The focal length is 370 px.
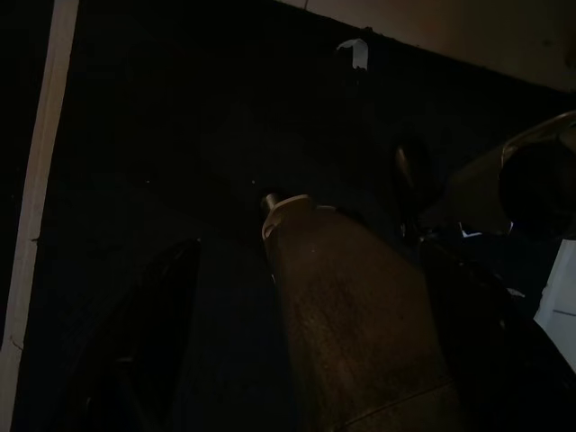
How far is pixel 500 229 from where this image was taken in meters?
0.353

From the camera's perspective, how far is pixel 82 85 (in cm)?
54.0

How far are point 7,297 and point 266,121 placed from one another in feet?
1.575

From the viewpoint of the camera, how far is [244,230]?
60.4 cm

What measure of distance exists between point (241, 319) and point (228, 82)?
15.16 inches

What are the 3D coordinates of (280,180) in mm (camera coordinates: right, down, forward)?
(-18, -57, 602)

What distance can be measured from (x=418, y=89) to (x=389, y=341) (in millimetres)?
594

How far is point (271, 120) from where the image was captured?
588 mm

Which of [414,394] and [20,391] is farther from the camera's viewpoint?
[20,391]

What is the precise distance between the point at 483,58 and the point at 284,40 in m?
0.340

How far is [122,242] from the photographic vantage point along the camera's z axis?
1.886 ft

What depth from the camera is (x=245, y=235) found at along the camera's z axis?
60.5 centimetres

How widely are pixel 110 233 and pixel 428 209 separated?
1.631 ft

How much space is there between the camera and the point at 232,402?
631 millimetres

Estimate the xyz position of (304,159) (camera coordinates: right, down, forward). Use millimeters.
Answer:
(22, -91, 604)

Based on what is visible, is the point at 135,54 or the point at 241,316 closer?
the point at 135,54

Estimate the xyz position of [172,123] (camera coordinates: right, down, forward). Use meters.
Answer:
(-0.184, -0.142, 0.568)

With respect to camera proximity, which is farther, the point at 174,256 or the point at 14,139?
the point at 14,139

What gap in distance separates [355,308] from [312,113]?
514mm

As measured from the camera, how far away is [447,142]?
634 mm

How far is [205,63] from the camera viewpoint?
565mm

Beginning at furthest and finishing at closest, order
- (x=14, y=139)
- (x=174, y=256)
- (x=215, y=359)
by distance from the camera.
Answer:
(x=215, y=359), (x=14, y=139), (x=174, y=256)

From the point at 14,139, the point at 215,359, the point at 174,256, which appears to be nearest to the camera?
the point at 174,256
